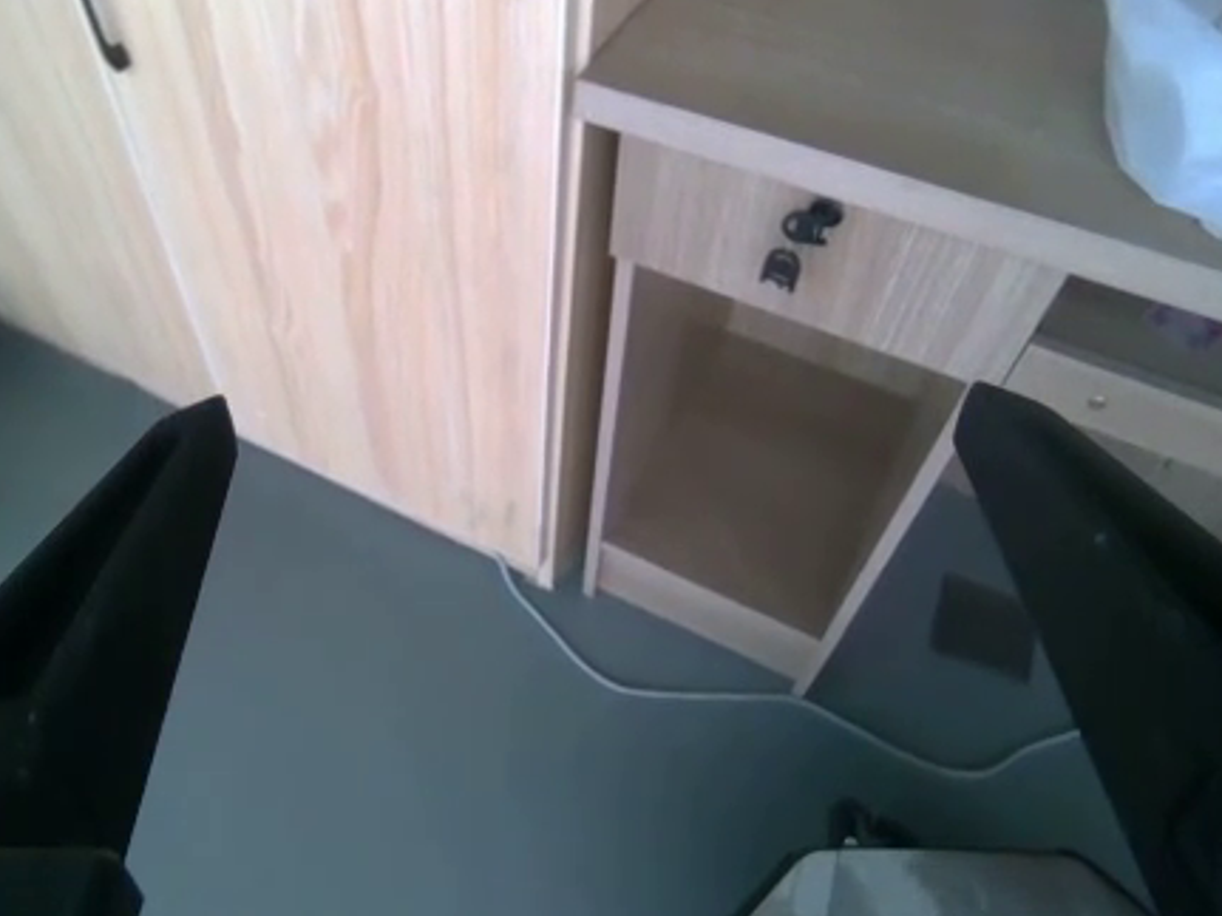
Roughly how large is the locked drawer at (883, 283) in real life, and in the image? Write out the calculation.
Actual size ~ 28.6 cm
Endpoints: (617, 196), (1030, 331)
Apparent size = sqrt((1030 - 617)**2 + (331 - 196)**2) = 435 px
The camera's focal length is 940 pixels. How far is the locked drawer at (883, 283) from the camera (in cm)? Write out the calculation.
Distance from the camera = focal length * actual size / apparent size = 940 * 28.6 / 435 = 61.8 cm
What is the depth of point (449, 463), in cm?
99.6
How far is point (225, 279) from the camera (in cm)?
94.9
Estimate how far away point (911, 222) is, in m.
0.586
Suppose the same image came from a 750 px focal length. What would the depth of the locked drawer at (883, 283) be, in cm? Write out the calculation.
Distance from the camera = focal length * actual size / apparent size = 750 * 28.6 / 435 = 49.3 cm
